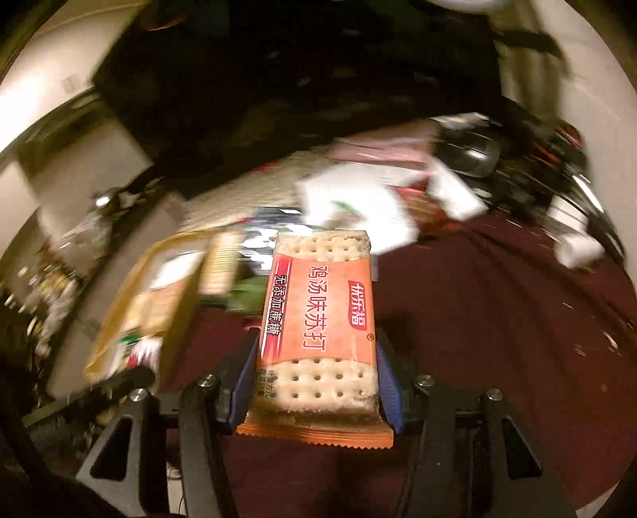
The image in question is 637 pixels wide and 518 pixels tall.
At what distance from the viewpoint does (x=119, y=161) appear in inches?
45.63

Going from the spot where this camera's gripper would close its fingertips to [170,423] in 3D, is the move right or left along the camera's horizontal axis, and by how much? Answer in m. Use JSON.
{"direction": "left", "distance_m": 0.052}

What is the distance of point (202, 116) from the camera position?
0.34m

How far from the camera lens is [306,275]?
0.12 meters

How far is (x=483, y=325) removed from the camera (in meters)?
0.14

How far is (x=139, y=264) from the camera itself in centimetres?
37.2

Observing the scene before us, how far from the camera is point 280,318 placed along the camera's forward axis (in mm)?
108

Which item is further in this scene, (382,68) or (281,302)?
(382,68)

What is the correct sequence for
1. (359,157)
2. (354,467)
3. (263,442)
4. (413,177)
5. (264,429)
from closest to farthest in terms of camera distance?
(264,429), (354,467), (263,442), (413,177), (359,157)

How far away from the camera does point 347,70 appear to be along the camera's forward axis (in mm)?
266

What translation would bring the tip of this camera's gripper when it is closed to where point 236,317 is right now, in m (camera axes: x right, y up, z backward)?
(-0.087, -0.013, -0.119)

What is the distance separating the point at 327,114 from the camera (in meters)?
0.33

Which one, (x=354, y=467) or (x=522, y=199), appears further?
(x=522, y=199)

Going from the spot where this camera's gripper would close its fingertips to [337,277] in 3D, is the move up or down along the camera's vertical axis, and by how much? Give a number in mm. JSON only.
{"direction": "up", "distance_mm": 33}

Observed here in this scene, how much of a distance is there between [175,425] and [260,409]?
0.121 ft

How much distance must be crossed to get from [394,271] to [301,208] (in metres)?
0.15

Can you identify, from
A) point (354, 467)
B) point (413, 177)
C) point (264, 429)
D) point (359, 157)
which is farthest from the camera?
point (359, 157)

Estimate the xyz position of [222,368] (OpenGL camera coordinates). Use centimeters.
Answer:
(-3.7, -3.8, -8.6)

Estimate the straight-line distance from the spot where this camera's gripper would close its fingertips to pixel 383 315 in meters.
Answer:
0.07

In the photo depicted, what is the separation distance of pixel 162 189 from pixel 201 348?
120.2cm

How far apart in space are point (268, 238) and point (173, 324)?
15.2cm

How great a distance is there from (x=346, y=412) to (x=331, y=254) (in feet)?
0.25

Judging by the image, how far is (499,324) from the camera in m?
0.13

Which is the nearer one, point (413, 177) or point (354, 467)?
point (354, 467)

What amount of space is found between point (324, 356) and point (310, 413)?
2.5 cm

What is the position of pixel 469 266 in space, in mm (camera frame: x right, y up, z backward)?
(123, 3, -171)

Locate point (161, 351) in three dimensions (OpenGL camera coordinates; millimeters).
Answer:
(-174, -91, -225)
